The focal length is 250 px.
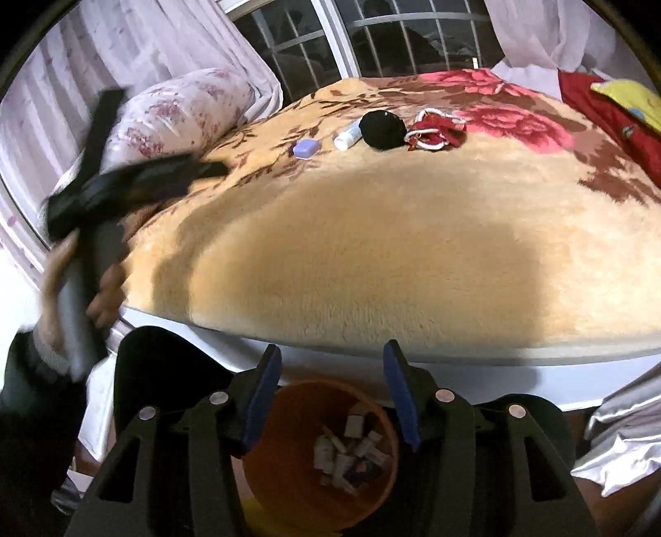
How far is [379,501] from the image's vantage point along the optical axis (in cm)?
22.9

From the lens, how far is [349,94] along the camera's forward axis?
1.622 ft

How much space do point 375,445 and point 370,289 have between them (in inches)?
18.28

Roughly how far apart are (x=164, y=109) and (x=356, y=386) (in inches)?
26.42

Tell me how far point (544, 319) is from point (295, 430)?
1.604 feet

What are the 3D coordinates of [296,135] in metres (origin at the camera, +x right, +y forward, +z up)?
(-0.066, 0.394, 0.270)

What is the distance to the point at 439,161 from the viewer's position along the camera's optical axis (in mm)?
231

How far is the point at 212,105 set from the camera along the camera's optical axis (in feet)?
1.524

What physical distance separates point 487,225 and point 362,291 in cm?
8.7

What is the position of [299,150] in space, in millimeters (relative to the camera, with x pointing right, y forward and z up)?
(-48, 322, 193)

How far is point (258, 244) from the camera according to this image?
18.3 centimetres

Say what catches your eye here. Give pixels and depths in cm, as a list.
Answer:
- orange bin [289,475]: 39.0 cm
- lilac box [306,148]: 32.0 cm
- red wrapper [434,132]: 24.5 cm
- tube [349,134]: 30.6 cm

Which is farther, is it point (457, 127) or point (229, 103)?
point (229, 103)

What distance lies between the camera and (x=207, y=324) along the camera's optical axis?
21.4 cm

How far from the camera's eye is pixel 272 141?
1.330 ft

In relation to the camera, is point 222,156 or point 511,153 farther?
point 222,156

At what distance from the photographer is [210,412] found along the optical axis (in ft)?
0.223

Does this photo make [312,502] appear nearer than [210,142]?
Yes
